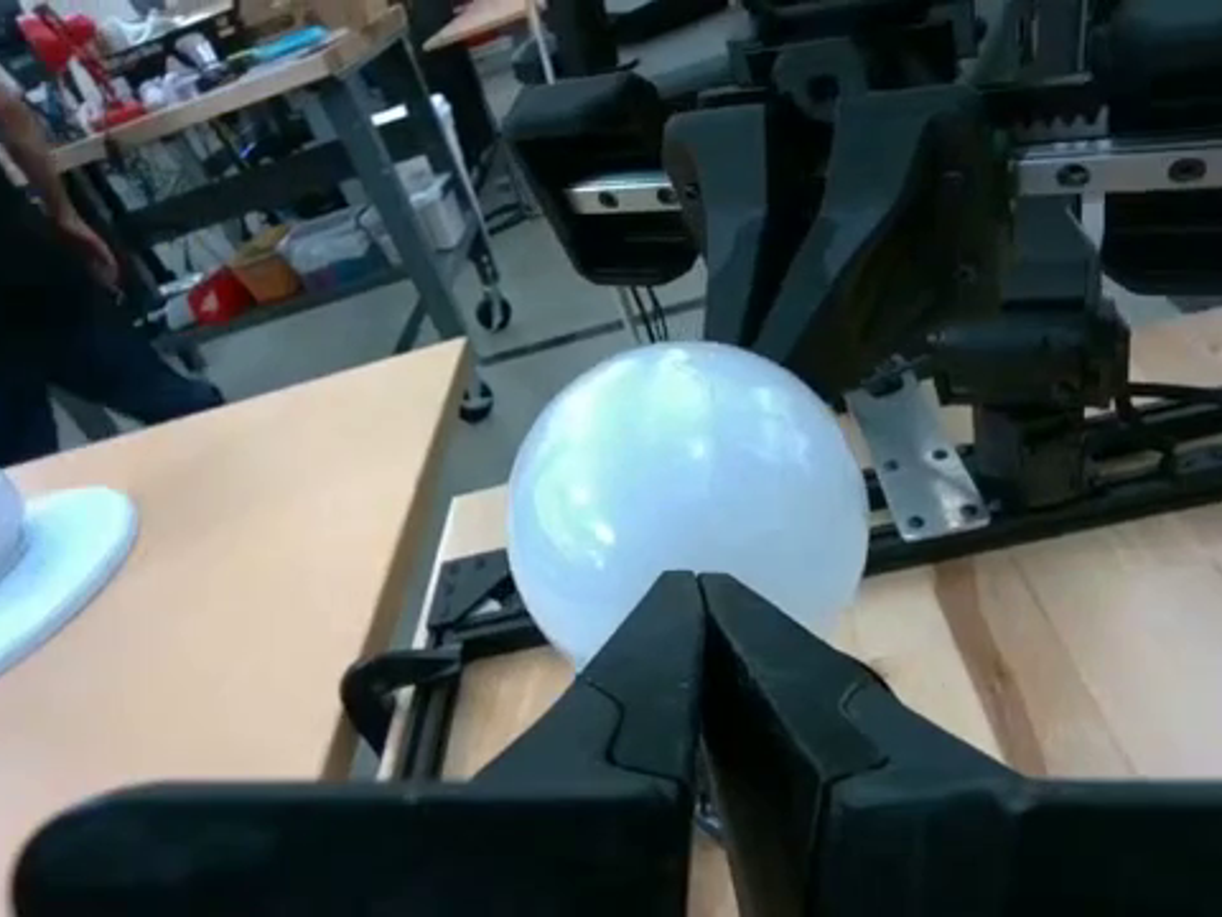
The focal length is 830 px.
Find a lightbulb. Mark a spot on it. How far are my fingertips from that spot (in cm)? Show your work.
Where the fingertips would meet: pixel (699, 610), depth ≈ 11.0 cm
Lightbulb: pixel (686, 469), depth ≈ 13.4 cm
Ahead = object depth - fingertip depth = 13.4 - 11.0 = 2.4 cm
Right of the fingertips ≈ 0.0 cm
Down from the fingertips ≈ -1.8 cm
Straight-line distance = √(ahead² + right² + down²) = √(2.4² + 0.0² + (-1.8)²) = 3.0 cm
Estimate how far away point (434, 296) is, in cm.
222.6
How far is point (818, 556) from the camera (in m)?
0.139
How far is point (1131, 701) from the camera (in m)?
0.372
